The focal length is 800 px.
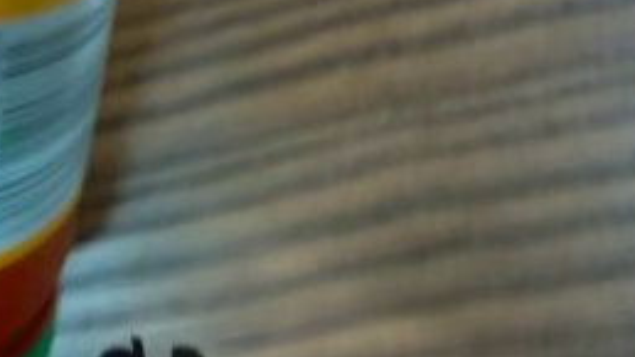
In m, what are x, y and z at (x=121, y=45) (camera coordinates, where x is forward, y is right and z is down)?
(0.115, -0.029, -0.020)

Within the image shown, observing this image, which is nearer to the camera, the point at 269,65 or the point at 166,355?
the point at 269,65

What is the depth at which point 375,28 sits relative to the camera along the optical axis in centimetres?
11.3

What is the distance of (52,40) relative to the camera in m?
0.071

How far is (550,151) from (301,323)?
4.8 centimetres

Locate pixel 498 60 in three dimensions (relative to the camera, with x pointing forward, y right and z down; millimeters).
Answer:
(115, 24, -16)

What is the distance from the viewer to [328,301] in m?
0.135

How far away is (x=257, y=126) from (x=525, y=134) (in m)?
0.038

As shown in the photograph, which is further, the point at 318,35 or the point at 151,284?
the point at 151,284

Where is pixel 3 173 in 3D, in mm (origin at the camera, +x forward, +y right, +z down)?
(75, -31, 0)

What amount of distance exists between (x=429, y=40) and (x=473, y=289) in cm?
4.1

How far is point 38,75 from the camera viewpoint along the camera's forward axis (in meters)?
0.071

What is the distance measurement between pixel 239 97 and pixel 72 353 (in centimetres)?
6.0

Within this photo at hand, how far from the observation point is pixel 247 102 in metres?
0.119

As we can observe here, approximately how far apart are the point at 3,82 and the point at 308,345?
3.30 inches

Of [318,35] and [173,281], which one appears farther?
[173,281]

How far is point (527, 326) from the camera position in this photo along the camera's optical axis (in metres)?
0.136

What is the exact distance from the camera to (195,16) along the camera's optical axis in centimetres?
11.2

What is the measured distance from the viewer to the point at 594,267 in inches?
5.15

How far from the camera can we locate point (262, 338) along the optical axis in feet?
0.456

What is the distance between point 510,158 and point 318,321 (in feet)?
0.133
